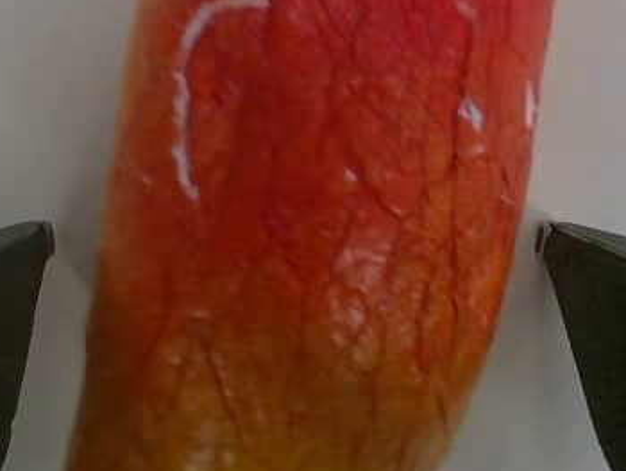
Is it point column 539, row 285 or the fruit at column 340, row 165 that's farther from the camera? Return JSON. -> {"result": "point column 539, row 285"}
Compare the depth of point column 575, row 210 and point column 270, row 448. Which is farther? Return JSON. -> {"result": "point column 575, row 210"}
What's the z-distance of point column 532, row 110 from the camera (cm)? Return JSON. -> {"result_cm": 8.0}
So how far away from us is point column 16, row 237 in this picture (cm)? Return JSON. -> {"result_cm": 7.7}
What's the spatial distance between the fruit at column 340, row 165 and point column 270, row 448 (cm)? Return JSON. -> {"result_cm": 2.8}
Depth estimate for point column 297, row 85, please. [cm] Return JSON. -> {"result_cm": 6.5}
